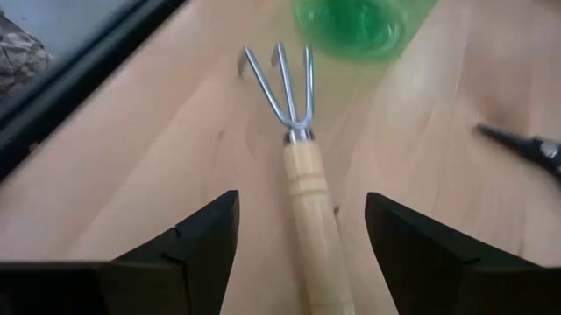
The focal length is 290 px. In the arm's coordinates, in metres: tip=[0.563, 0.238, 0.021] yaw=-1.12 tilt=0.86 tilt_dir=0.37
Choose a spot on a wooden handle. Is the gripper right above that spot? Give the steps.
Wooden handle: at (312, 208)
Going straight down, the gripper lands at: (301, 213)
Error right in the image ≈ 0.004 m
Error up in the image ≈ 0.002 m
Image right, in the arm's axes = (cos(yaw), sin(yaw)) = (cos(-1.12), sin(-1.12)) = (0.436, -0.900)
Image up, in the arm's axes = (-sin(yaw), cos(yaw)) = (0.900, 0.436)
Move = error right × image right + error up × image up = 0.004 × (0.436, -0.900) + 0.002 × (0.900, 0.436) = (0.004, -0.003) m
Target = tip + move = (0.563, 0.238) + (0.004, -0.003) = (0.567, 0.235) m
Distance to move = √(0.004² + (-0.003)²) = 0.005 m
Lined up (within 0.02 m)? 0.005 < 0.02, so yes
